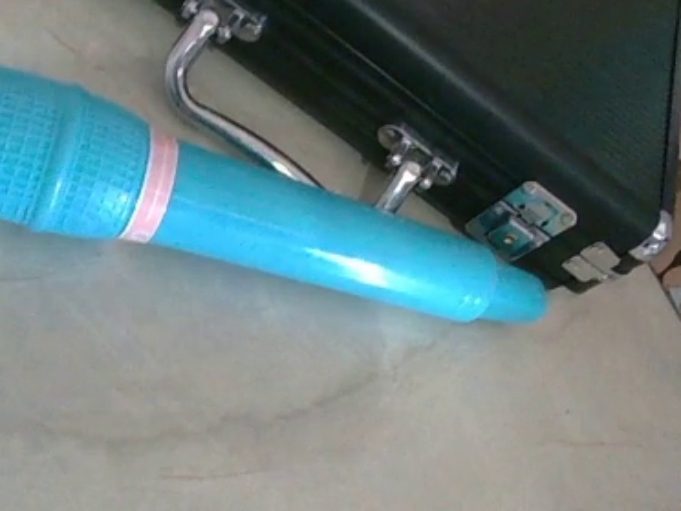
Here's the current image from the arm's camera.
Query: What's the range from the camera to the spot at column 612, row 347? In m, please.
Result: 0.343 meters
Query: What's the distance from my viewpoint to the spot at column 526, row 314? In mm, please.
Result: 293 millimeters
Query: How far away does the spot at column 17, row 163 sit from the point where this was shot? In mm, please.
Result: 188 millimeters
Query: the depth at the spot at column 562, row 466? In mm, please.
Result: 295 millimeters
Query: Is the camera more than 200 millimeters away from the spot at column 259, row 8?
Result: Yes
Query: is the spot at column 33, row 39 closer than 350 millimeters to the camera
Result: Yes
